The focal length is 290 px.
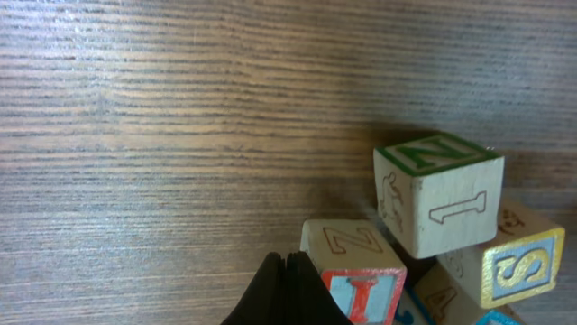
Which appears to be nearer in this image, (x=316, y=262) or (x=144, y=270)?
(x=316, y=262)

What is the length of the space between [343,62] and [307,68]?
0.041 feet

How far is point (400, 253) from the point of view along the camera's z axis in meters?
0.132

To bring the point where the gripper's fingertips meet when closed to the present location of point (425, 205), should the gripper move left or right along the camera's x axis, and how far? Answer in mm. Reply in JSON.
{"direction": "right", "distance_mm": 42}

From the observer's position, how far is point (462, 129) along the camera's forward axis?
114 mm

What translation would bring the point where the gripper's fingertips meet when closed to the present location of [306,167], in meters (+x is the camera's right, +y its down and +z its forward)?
(0.007, -0.032, 0.016)

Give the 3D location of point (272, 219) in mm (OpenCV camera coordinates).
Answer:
(-7, 22, 117)

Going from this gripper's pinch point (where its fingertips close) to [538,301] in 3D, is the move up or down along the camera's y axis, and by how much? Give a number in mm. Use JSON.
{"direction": "down", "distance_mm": 40}

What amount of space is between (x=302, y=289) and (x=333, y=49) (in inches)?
2.92

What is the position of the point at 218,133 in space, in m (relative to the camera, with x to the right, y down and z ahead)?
(-0.025, -0.011, 0.102)

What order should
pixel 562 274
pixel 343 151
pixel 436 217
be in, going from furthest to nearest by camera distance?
pixel 562 274 → pixel 343 151 → pixel 436 217

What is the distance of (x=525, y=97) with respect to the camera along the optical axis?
0.368ft

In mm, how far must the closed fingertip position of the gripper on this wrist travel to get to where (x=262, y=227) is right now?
26

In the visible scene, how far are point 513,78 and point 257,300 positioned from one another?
119 millimetres

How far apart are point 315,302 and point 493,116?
0.102 meters

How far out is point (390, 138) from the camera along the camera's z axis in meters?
0.111

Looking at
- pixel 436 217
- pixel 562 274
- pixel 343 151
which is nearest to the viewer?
pixel 436 217

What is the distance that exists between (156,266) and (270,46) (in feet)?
0.315

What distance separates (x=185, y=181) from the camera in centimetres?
10.7

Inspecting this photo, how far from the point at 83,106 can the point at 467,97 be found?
0.134m

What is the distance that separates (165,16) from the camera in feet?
0.288

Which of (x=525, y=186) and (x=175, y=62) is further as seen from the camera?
(x=525, y=186)

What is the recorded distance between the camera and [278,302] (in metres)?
0.070

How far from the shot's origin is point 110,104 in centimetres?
9.4

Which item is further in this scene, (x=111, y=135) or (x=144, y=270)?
(x=144, y=270)

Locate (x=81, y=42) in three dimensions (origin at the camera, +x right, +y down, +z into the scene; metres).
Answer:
(-0.063, -0.036, 0.087)

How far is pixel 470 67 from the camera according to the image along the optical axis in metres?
0.105
